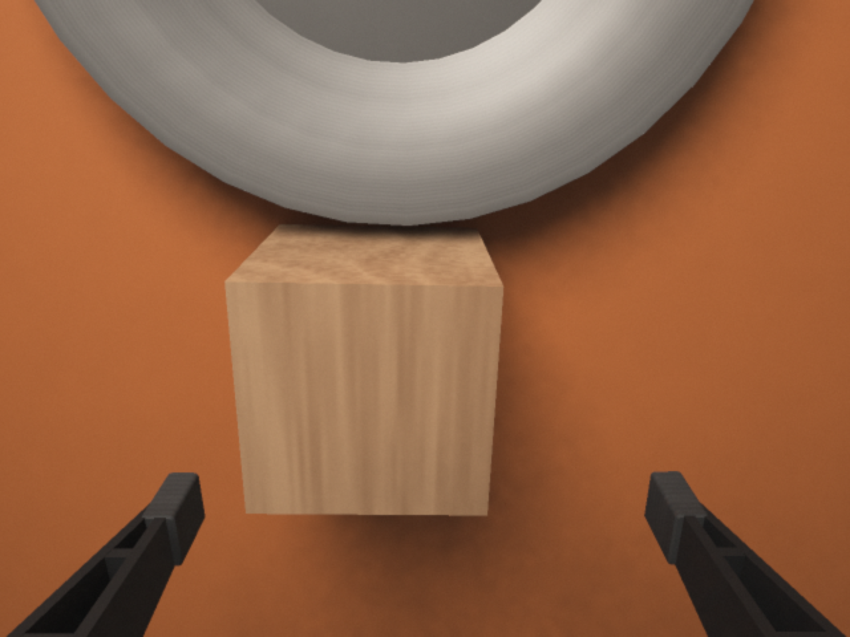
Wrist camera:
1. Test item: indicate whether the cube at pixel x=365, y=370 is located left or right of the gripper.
left
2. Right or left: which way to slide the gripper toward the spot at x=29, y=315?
left
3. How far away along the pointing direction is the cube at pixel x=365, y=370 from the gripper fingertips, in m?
0.008 m
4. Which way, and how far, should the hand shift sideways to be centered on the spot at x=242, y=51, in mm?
left by 49 mm
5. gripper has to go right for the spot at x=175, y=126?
no
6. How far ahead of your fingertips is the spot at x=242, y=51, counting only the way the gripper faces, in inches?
2.4 in
